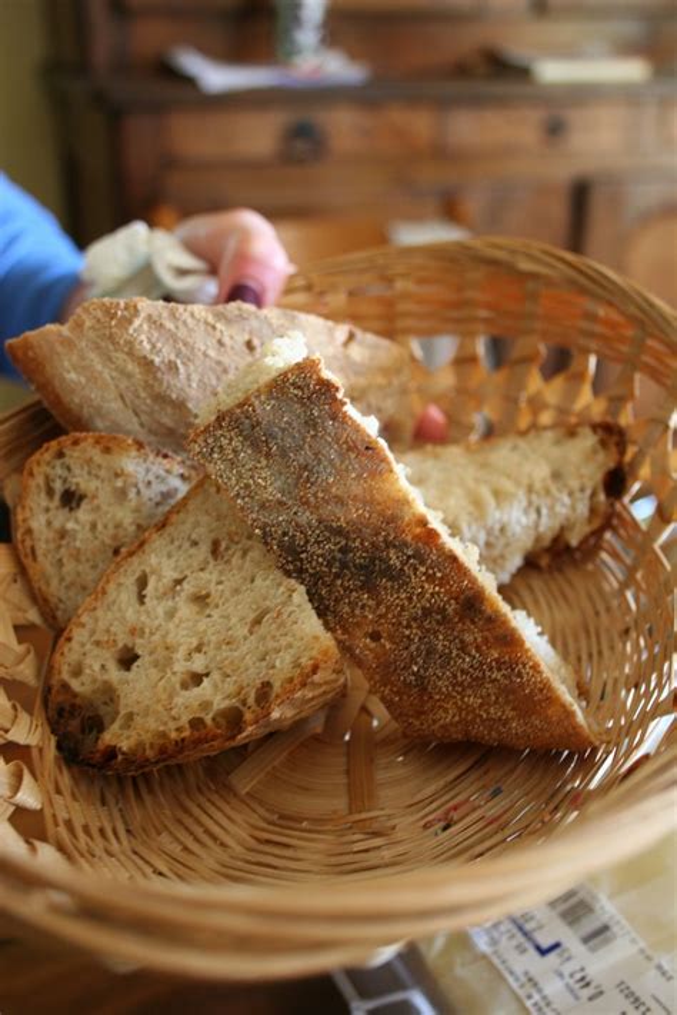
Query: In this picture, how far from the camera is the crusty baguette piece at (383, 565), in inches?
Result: 18.3 inches
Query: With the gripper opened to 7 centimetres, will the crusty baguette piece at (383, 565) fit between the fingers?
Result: yes
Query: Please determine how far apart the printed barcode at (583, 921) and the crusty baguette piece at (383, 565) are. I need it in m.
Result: 0.127 metres
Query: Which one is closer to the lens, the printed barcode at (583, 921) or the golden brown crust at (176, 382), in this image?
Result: the printed barcode
